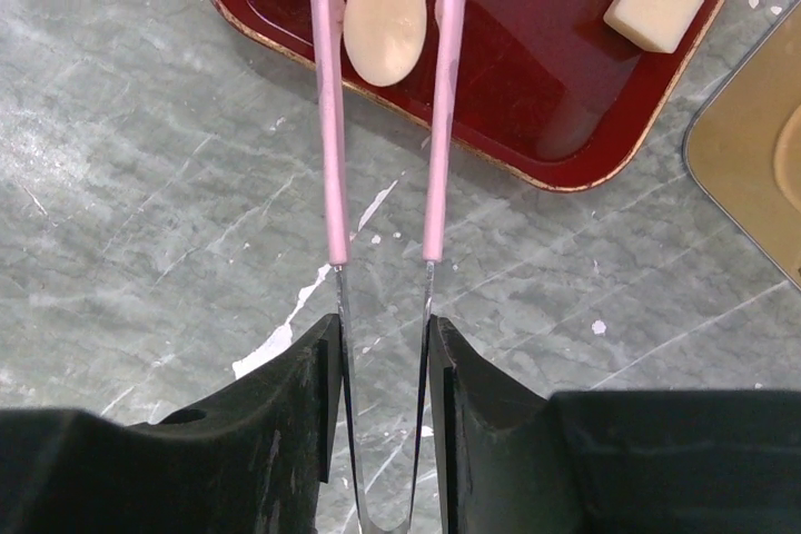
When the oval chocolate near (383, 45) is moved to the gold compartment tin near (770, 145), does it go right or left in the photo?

right

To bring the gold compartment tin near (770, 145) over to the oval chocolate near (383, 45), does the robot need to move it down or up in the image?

up

